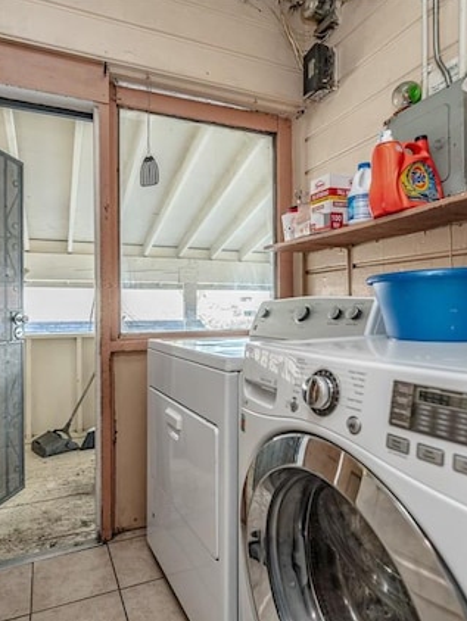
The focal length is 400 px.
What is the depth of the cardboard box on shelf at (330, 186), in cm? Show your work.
Opposite edges: (309, 189), (351, 184)
Actual span: about 17.8 cm
Apparent span = sqrt((351 - 309)^2 + (189 - 184)^2) = 42 px
Distance = focal length * actual span / apparent span = 400 * 17.8 / 42 = 169.5 cm
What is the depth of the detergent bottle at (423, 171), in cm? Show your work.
Opposite edges: (407, 142), (426, 203)
Actual span: about 20.9 cm
Apparent span = sqrt((426 - 407)^2 + (203 - 142)^2) = 64 px
Distance = focal length * actual span / apparent span = 400 * 20.9 / 64 = 130.6 cm
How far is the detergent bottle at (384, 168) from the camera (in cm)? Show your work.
Opposite edges: (385, 129), (383, 216)
Actual span: about 28.7 cm
Apparent span = sqrt((385 - 383)^2 + (216 - 129)^2) = 87 px
Distance = focal length * actual span / apparent span = 400 * 28.7 / 87 = 132.0 cm
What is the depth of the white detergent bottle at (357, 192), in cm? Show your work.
Opposite edges: (359, 163), (359, 222)
Actual span: about 22.2 cm
Apparent span = 222 - 163 = 59 px
Distance = focal length * actual span / apparent span = 400 * 22.2 / 59 = 150.5 cm
